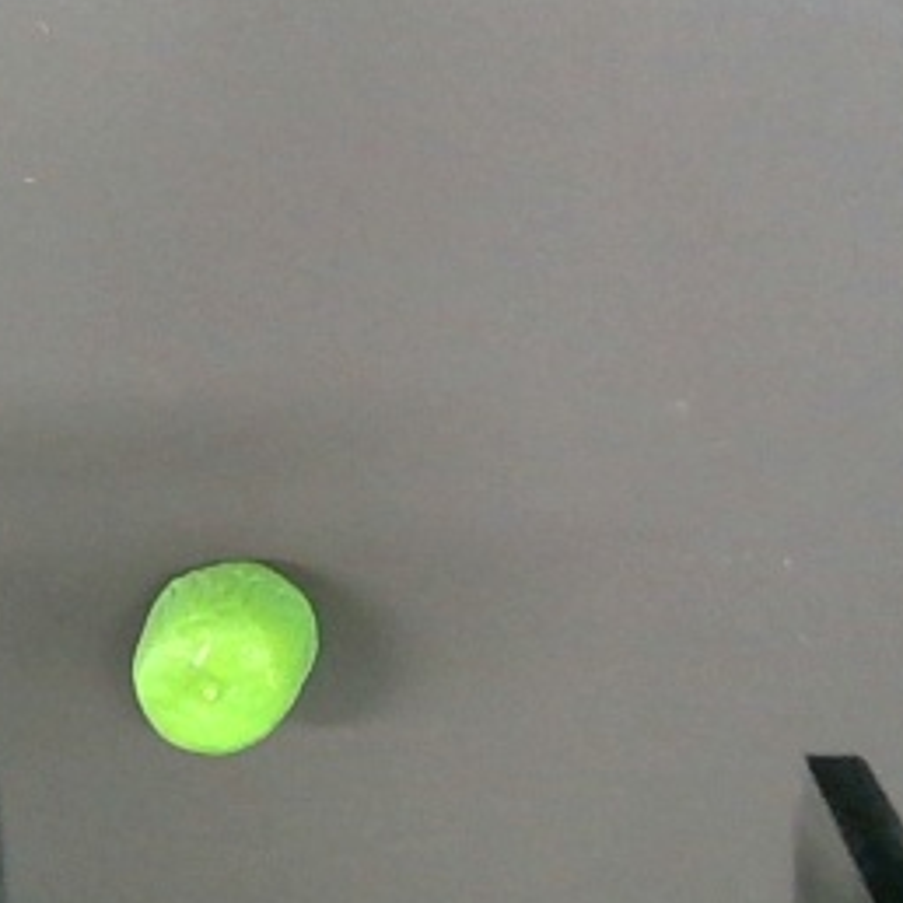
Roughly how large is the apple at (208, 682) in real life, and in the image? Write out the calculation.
True size ≈ 8.4 cm
Edges: (176, 748), (269, 564)
Size in pixels = √((269 - 176)² + (748 - 564)²) = 206 px
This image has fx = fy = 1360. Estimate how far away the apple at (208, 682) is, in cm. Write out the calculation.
Depth = focal length × true size / size in pixels = 1360 × 8.4 / 206 = 55.5 cm
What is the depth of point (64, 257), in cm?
57.4
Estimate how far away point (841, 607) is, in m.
0.601
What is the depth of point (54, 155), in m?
0.565
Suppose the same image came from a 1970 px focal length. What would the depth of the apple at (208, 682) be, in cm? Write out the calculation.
Depth = focal length × true size / size in pixels = 1970 × 8.4 / 206 = 80.3 cm
